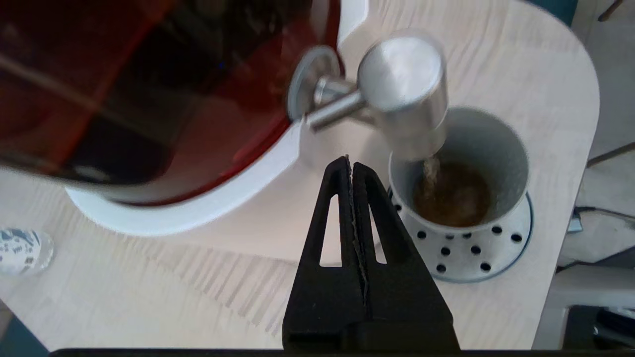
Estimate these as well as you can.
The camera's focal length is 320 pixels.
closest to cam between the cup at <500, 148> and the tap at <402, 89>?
The tap.
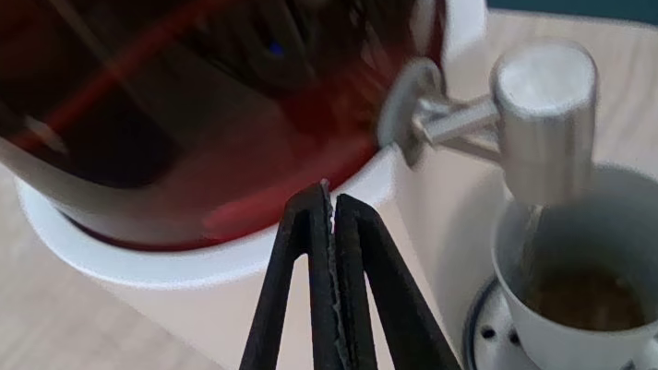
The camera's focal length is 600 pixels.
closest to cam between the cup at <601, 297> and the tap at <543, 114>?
The tap.
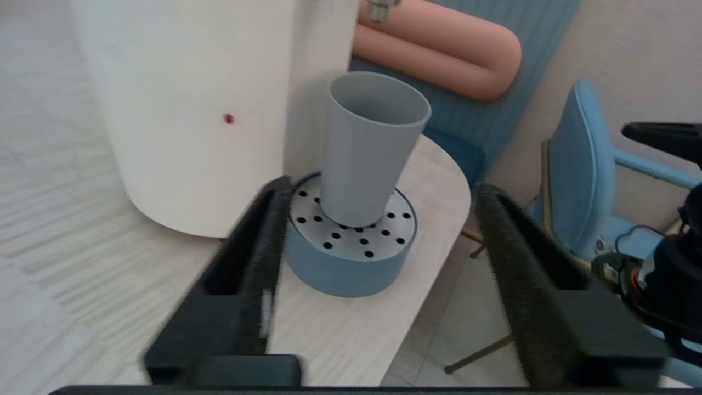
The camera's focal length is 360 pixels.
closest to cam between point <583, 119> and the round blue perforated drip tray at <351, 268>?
The round blue perforated drip tray at <351, 268>.
